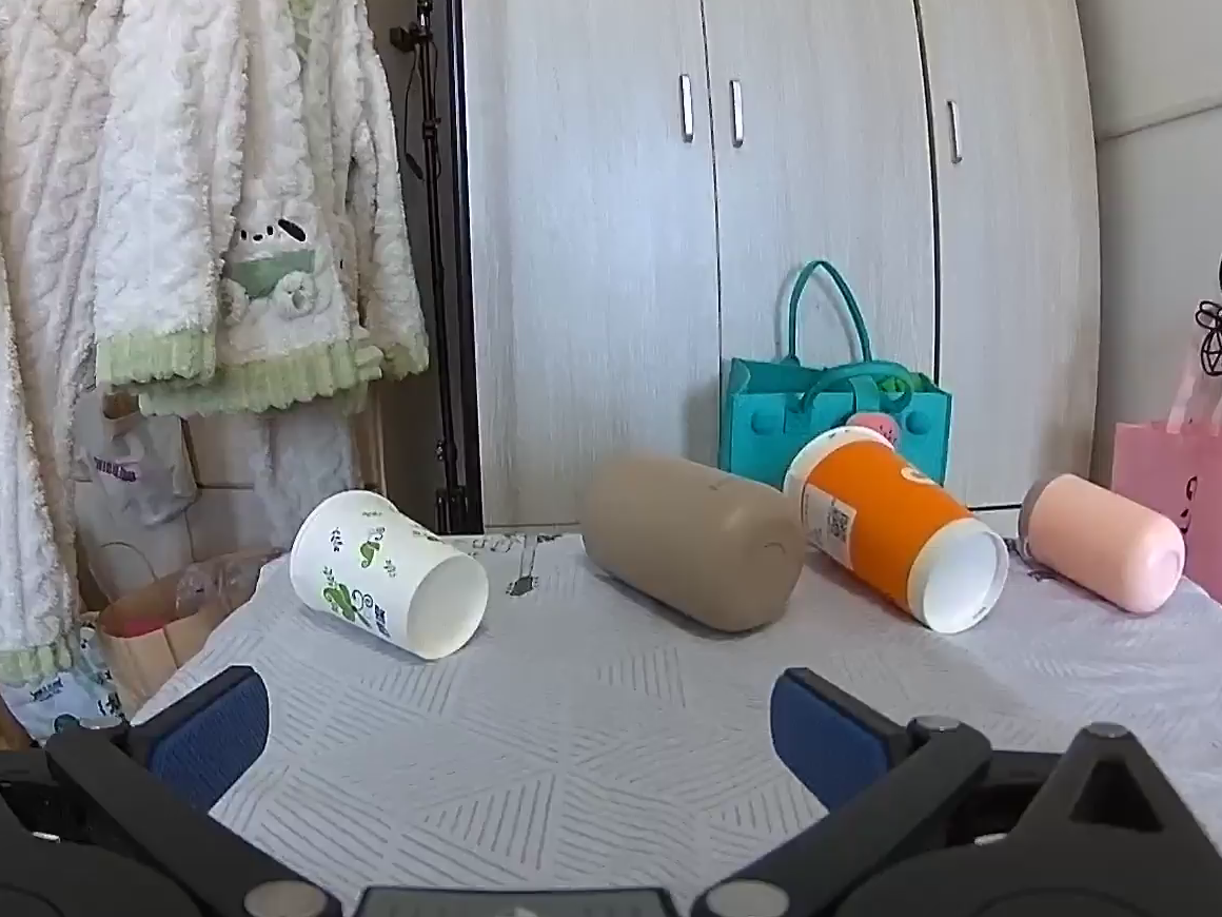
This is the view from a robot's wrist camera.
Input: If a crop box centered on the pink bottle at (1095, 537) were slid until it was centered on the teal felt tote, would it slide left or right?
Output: Left.
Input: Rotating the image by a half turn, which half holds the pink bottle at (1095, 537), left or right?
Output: Left.
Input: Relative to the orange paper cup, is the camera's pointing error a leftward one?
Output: Yes.
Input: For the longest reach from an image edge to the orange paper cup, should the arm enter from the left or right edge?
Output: Left.
